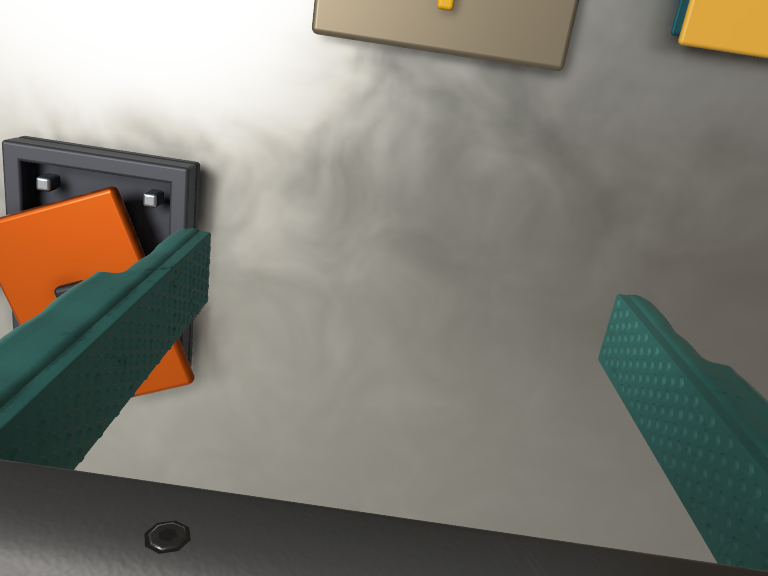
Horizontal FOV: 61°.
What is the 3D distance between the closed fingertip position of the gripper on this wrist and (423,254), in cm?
16.8

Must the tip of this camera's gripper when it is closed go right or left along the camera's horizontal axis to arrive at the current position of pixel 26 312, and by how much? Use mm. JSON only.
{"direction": "left", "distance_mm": 210}

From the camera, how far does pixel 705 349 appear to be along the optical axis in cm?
38.6

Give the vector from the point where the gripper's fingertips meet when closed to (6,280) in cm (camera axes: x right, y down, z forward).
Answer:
(-21.7, -0.7, 15.0)

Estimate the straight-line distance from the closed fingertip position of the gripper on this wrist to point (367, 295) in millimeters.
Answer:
177

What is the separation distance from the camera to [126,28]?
33.8cm

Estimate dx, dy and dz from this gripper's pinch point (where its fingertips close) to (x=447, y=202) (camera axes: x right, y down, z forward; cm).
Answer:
(2.8, -5.1, 15.5)

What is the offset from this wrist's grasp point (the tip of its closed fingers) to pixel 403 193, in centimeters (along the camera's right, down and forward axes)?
(0.3, -5.6, 15.4)

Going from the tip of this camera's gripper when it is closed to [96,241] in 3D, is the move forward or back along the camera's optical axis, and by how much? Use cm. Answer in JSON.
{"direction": "forward", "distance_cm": 14.0}

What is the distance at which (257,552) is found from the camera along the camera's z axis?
6.9 centimetres

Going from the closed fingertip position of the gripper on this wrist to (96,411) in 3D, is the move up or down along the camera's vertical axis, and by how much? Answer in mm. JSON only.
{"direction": "down", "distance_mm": 23}

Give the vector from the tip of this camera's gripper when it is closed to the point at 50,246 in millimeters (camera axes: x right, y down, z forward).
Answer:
(-189, -25, 142)

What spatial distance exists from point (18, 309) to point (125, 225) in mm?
84

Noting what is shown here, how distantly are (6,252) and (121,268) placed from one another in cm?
6.3

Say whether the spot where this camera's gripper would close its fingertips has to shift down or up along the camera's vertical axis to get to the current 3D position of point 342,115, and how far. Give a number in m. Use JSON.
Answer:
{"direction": "up", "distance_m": 0.096}

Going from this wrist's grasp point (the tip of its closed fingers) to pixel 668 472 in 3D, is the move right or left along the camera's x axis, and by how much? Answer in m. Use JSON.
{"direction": "right", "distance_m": 0.060}

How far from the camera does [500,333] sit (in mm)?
389

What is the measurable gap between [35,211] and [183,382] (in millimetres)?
122

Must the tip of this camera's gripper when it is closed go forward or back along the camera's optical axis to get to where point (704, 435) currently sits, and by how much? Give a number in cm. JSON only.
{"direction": "back", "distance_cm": 6.8}

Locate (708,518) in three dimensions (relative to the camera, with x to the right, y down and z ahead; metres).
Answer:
(0.068, 0.048, 0.135)
